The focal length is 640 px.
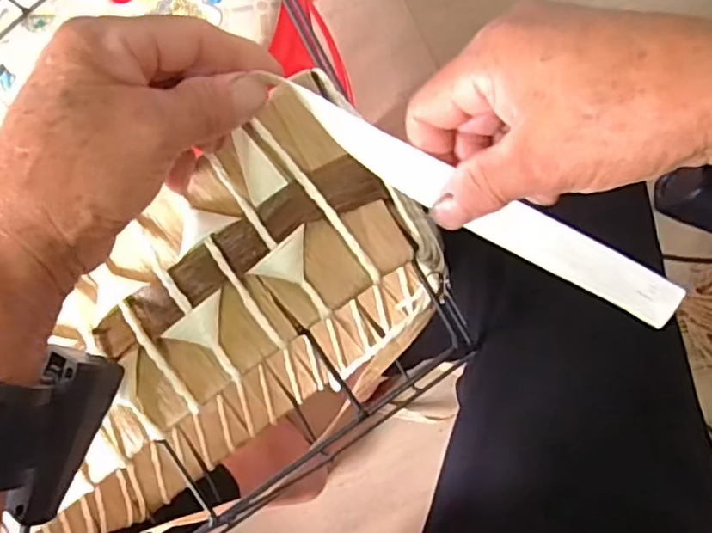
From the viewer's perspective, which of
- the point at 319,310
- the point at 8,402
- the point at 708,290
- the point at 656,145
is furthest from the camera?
the point at 708,290

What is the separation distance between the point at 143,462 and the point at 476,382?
0.988 ft

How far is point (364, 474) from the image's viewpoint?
30.70 inches

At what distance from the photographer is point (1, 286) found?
21.1 centimetres

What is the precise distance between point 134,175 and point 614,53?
0.540ft

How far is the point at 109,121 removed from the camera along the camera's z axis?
0.220 meters

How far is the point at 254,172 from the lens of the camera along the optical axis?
0.301m

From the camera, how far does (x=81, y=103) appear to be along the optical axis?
21.8 cm

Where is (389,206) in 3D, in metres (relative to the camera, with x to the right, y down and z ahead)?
(0.016, -0.028, 0.302)

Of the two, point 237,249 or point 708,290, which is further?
point 708,290

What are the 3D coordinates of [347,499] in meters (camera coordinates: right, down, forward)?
(-0.010, 0.284, 0.779)

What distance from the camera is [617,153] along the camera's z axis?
8.18 inches

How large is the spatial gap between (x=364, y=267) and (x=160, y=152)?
105 mm

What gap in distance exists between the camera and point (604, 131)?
0.205 meters

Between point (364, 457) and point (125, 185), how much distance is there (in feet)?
2.043

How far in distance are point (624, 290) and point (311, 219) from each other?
14.2 centimetres

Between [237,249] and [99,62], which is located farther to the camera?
[237,249]

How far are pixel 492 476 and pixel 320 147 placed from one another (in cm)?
23.1

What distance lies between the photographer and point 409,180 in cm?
27.3

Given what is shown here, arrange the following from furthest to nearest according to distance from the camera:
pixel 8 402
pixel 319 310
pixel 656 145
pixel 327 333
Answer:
pixel 327 333 → pixel 319 310 → pixel 8 402 → pixel 656 145

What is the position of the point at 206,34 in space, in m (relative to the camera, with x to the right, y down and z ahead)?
(-0.060, -0.093, 0.258)

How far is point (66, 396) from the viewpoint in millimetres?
262

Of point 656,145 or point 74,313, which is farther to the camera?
point 74,313
